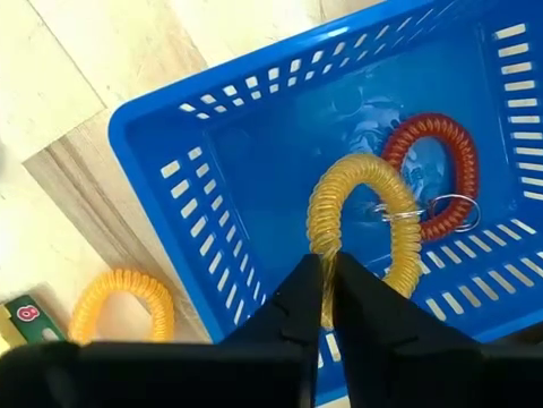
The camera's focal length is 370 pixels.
(1) Tell me the distance from the viewpoint to the spot at pixel (487, 227). [millimeters]
Solution: ~166 mm.
(2) Given 100 mm, is the spot at pixel (1, 333) nearer the camera than that? (yes/no)
Solution: No.
(3) Give the depth of the spot at pixel (111, 87) relative to the camera. [millimeters]
Solution: ~150 mm.
(4) Next, the distance between the spot at pixel (157, 244) and the spot at pixel (292, 228). [millimeters]
Solution: ~61 mm.
(5) Find the real distance, not the image one, between the spot at pixel (57, 190) and the spot at pixel (111, 87). [millimeters]
Solution: ~50 mm.
(6) Say how far the spot at pixel (153, 19) is from the spot at pixel (1, 333). [millimeters]
Solution: ~148 mm.
(7) Estimate depth: the spot at pixel (292, 228). [millimeters]
Solution: ~165 mm.
(8) I'd like the distance from the camera to the spot at pixel (157, 244). [millimeters]
Solution: ~168 mm.
